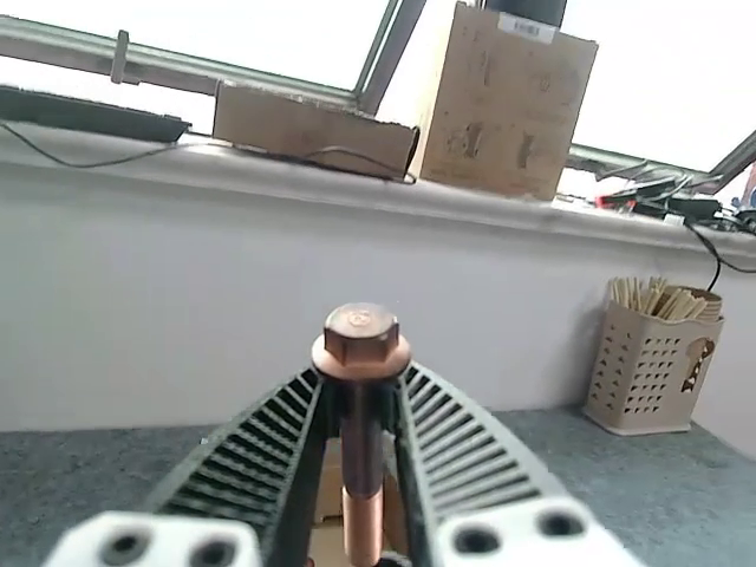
- The perforated beige holder at (652, 360) width?
- 6 in
- Can you tell me whether the cardboard box at (502, 99) or the perforated beige holder at (652, 360) is closer to the camera?
- the cardboard box
